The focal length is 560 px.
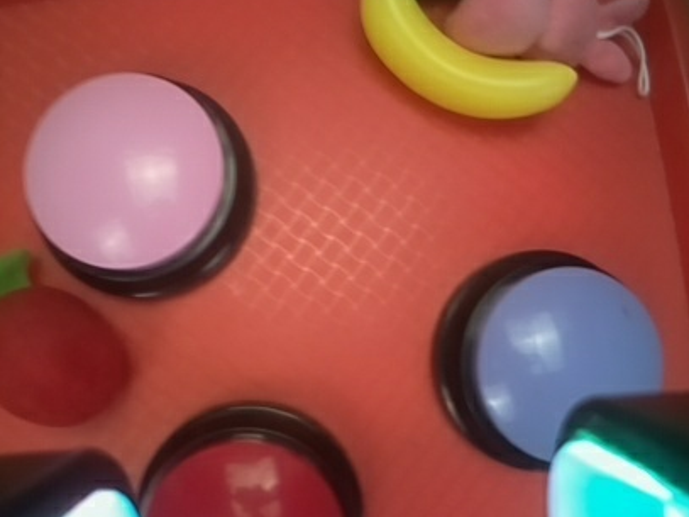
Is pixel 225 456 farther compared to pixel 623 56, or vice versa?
pixel 623 56

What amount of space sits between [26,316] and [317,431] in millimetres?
112

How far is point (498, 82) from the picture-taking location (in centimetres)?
21.7

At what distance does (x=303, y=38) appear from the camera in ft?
0.793

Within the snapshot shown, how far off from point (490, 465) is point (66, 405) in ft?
0.539

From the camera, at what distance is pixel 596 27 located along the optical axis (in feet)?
0.744

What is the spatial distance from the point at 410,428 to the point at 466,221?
0.293 ft

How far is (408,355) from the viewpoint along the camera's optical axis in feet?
0.752

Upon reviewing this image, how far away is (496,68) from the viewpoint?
21.8 centimetres

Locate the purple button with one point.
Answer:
(564, 355)

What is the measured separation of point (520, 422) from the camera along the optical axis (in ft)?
0.634

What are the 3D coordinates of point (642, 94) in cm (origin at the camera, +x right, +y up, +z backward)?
(13.4, 7.4, -24.7)

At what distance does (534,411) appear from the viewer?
19.3cm

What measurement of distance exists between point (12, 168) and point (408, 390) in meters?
0.189

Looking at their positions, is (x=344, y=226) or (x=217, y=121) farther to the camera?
(x=344, y=226)

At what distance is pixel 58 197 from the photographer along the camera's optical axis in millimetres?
195

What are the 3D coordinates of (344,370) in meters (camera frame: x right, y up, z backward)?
(0.000, -0.045, -0.227)

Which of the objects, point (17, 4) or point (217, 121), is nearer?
point (217, 121)
